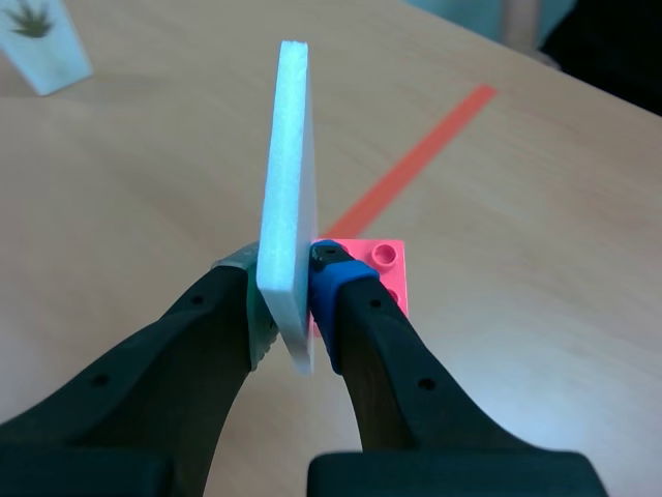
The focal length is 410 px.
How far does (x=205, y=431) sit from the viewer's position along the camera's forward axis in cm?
8.8

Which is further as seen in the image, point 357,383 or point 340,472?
point 357,383

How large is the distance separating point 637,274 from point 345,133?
0.27 m

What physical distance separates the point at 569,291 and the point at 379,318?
0.896 ft

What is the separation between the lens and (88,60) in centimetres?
40.2

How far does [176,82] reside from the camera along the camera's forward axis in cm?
39.7

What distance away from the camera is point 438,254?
307 millimetres

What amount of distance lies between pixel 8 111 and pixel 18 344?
0.757 feet

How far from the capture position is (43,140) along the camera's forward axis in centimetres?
33.2

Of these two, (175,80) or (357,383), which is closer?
(357,383)

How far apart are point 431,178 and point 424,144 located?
0.05 m

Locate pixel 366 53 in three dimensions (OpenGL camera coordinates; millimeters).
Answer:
(34, 226, -470)

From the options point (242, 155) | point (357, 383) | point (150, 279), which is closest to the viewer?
point (357, 383)

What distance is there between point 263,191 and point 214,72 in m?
0.17

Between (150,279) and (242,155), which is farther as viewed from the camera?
(242,155)

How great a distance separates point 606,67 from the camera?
581mm

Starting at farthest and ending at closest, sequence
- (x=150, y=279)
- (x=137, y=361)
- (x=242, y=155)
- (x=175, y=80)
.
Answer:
(x=175, y=80) → (x=242, y=155) → (x=150, y=279) → (x=137, y=361)

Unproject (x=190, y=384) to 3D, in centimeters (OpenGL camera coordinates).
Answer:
(-2.9, -2.7, -8.0)

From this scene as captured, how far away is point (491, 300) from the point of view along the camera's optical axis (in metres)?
0.29

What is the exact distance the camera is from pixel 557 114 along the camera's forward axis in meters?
0.44

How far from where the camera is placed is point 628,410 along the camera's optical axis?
250 mm

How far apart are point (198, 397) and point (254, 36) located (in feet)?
1.55

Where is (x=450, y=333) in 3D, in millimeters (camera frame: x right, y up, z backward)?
(75, -58, -269)
